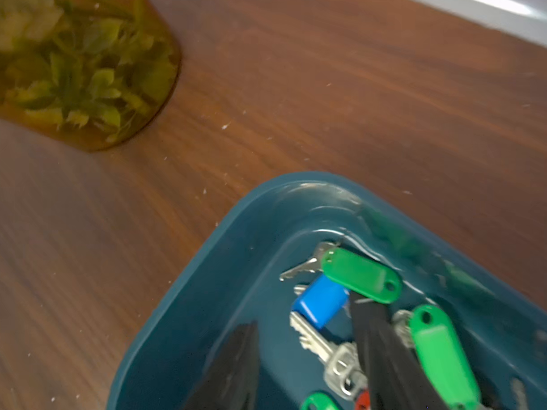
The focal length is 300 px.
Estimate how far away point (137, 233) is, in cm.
24.2
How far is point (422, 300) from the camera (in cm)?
18.2
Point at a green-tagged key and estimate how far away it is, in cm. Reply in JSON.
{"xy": [365, 276], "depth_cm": 18.6}
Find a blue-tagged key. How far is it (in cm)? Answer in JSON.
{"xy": [324, 298], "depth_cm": 18.8}
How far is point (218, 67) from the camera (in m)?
0.285
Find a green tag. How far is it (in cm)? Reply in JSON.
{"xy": [315, 408], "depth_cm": 17.6}
